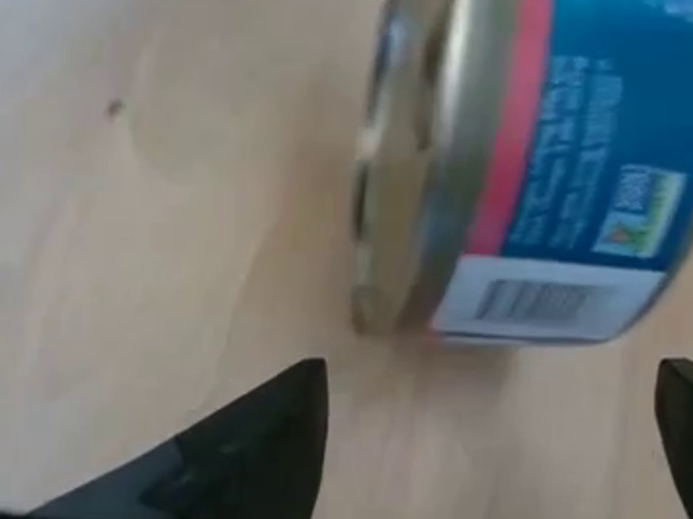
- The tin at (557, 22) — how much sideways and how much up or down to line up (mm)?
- 5 mm to the right and 59 mm up in the gripper's frame.
